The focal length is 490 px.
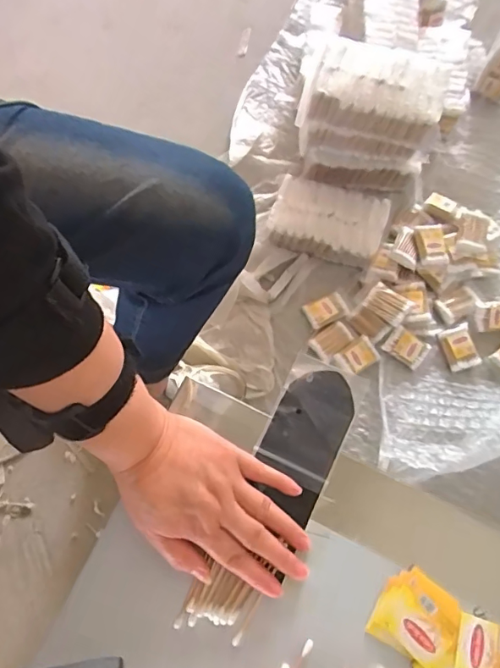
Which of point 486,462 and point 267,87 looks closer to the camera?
point 486,462

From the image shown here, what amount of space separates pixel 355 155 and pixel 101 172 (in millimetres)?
622

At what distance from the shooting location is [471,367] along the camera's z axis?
2.893 ft

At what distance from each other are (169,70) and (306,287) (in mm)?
674

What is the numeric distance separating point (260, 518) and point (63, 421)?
0.566ft

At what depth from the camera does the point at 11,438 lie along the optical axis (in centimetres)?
32.8

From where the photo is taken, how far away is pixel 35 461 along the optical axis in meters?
0.82

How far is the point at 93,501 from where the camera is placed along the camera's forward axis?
2.656 feet

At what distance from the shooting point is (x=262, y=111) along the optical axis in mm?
1043

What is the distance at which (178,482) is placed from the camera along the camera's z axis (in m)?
0.36

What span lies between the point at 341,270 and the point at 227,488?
0.64 metres

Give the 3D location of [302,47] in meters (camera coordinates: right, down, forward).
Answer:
(0.110, -0.605, 1.053)

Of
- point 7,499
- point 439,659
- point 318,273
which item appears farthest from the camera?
point 318,273

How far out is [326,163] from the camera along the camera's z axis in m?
0.95

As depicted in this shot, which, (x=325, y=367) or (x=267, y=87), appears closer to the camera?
(x=325, y=367)

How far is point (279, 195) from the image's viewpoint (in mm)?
907

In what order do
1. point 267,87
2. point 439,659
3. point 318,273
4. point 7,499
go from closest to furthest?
point 439,659, point 7,499, point 318,273, point 267,87

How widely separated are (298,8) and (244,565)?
1225 mm

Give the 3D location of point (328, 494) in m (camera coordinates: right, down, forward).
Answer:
(0.064, 0.131, 0.399)

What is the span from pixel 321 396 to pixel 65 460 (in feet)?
1.88

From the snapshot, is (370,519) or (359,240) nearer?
(370,519)

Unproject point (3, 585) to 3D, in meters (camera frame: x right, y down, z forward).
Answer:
(-0.396, 0.405, 0.757)

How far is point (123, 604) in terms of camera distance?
14.37 inches
